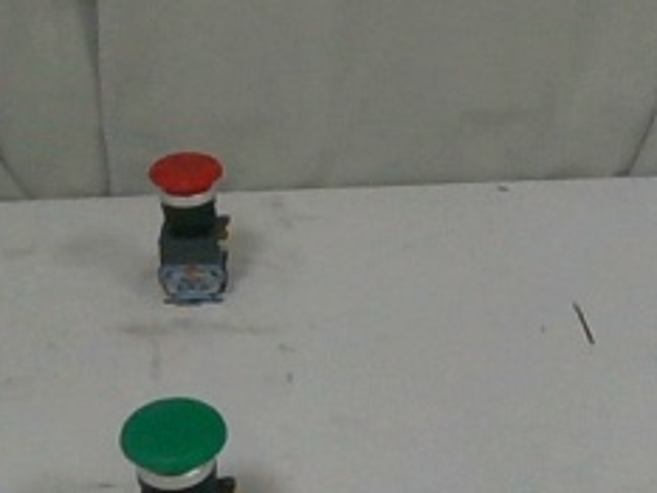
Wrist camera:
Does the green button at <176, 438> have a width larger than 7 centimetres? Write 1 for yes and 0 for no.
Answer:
0
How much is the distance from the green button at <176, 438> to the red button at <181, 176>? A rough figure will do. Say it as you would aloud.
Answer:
Twenty-one centimetres.
